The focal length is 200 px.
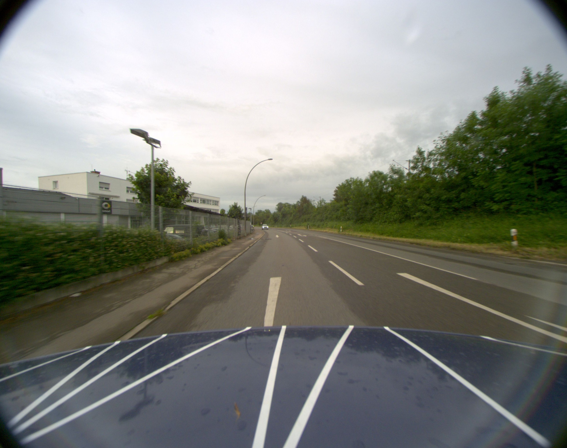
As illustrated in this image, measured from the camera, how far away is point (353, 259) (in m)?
8.56

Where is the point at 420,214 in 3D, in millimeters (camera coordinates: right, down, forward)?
(10238, -850, 14984)

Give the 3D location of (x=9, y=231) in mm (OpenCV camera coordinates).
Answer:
(-4684, 92, 3389)

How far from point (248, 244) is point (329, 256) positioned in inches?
336

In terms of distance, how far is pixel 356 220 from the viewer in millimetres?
27313

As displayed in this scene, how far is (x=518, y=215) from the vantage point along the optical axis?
1058 centimetres

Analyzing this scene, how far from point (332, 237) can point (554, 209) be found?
14.4m

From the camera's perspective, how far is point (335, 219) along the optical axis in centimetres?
3913

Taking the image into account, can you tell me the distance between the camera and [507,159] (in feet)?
35.1

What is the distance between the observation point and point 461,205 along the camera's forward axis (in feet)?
44.6

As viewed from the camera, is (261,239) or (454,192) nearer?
(454,192)

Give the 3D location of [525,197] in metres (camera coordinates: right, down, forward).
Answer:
(12.32, -1.48, 10.21)

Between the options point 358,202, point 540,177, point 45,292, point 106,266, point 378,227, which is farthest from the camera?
point 358,202

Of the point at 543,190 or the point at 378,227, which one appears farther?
the point at 378,227

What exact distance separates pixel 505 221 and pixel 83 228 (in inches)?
709

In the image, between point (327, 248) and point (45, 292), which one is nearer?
point (45, 292)

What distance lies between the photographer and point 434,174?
49.5 ft

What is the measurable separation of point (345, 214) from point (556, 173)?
24224 mm

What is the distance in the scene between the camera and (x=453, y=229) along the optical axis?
42.9 feet

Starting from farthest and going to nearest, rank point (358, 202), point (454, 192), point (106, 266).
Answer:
point (358, 202) → point (454, 192) → point (106, 266)

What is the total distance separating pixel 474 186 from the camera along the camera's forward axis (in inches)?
555

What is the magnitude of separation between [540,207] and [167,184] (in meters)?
19.3

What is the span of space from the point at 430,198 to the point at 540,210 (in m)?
5.30
